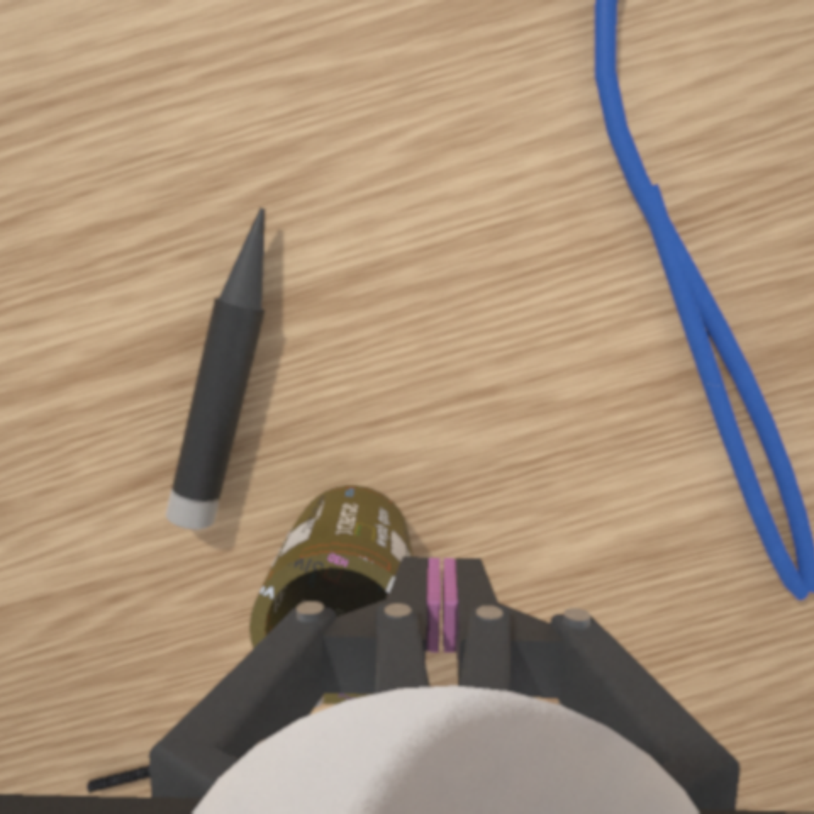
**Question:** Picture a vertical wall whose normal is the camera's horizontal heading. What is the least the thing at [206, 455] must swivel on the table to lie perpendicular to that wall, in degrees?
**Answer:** About 15°

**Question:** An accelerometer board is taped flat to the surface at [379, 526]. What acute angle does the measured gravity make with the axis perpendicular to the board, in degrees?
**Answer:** About 88°

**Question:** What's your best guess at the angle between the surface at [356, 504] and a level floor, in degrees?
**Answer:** About 87°

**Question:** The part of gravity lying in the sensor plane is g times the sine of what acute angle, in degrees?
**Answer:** About 12°

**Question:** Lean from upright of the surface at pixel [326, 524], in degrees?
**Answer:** About 1°

